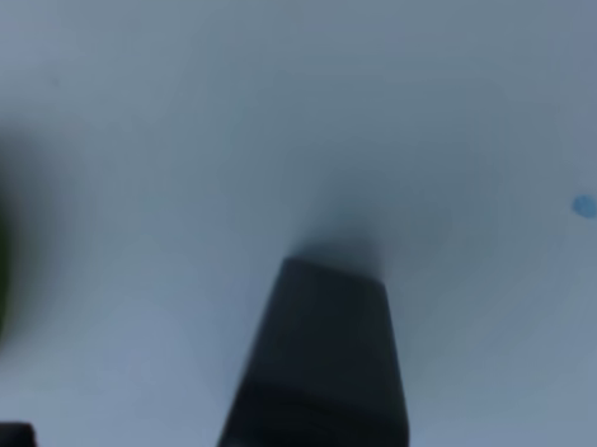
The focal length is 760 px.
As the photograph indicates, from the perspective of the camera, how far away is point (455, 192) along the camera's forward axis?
0.757 ft

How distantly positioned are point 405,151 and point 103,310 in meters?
0.106

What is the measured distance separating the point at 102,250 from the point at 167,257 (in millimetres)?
20

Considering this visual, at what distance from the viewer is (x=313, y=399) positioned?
14.1 cm

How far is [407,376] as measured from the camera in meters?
0.241

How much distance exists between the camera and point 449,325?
9.38 inches

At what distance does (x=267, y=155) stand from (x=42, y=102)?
0.222 ft

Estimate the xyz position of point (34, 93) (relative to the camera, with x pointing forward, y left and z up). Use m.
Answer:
(0.229, 0.077, 0.038)

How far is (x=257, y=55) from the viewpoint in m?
0.225

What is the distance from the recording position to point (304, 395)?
0.141 meters

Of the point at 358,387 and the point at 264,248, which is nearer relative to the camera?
the point at 358,387

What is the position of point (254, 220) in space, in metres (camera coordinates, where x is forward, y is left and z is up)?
(0.234, 0.013, 0.001)

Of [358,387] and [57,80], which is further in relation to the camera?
[57,80]

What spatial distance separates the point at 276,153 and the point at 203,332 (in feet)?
0.201

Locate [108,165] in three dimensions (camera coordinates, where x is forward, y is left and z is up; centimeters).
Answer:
(23.2, 5.7, 1.7)

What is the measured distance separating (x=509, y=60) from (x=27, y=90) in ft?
0.461

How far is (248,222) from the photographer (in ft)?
0.768

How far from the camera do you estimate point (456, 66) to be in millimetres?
224

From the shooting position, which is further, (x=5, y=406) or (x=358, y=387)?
(x=5, y=406)

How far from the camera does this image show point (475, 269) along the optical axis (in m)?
0.235

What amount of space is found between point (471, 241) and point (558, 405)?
6.1cm
